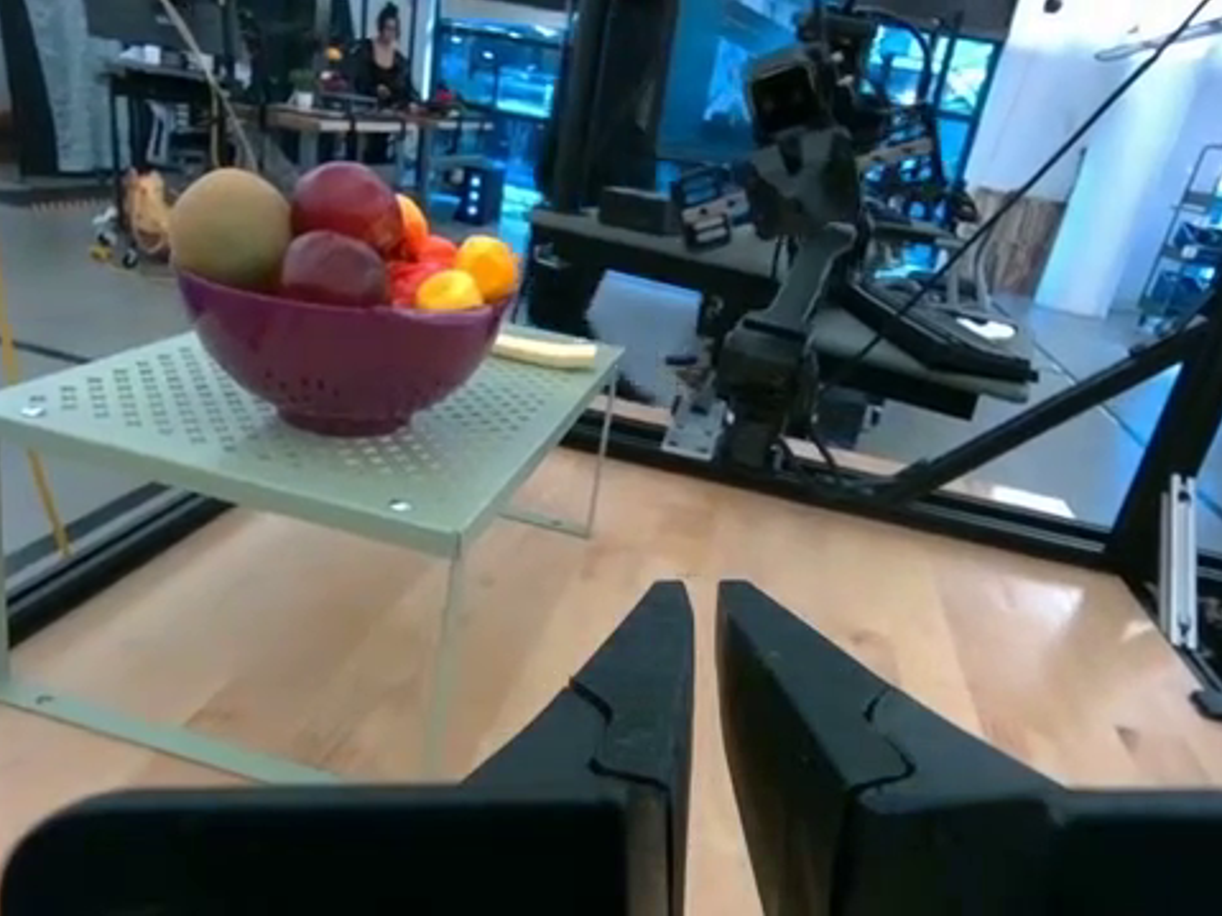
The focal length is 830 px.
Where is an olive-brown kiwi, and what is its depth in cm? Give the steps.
Pixel: (228, 225)
Endpoints: (174, 209), (286, 242)
Apparent size = √((286 - 174)² + (242 - 209)²) = 117 px
Actual size ≈ 4.8 cm
Depth = focal length × actual size / apparent size = 830 × 4.8 / 117 = 34.1 cm
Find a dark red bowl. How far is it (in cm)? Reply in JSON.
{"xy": [343, 355], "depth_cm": 33.1}
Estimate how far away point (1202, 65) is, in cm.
438.9
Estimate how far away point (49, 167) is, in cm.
487.1
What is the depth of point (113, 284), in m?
3.867
